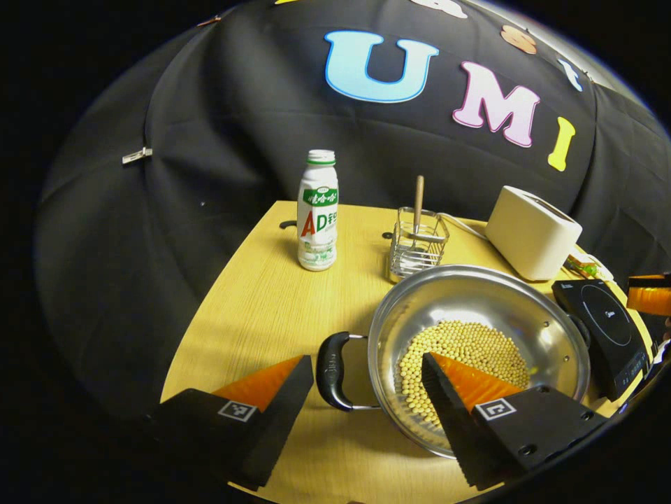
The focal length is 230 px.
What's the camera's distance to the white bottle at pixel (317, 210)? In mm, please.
288 millimetres.
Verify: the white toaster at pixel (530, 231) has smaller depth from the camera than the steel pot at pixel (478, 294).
No.
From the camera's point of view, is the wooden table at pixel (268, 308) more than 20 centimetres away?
Yes.
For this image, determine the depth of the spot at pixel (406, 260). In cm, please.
32 centimetres.
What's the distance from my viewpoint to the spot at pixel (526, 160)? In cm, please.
55 centimetres.
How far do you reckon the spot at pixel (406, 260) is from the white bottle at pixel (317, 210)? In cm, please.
15 centimetres.
